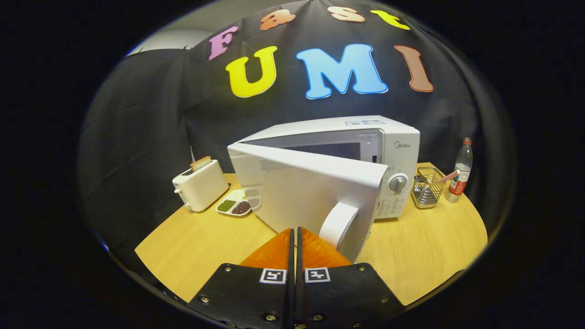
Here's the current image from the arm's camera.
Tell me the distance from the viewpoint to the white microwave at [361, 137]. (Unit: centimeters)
roughly 24 centimeters

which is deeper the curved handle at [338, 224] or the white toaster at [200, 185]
the white toaster

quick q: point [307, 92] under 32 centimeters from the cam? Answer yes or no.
no

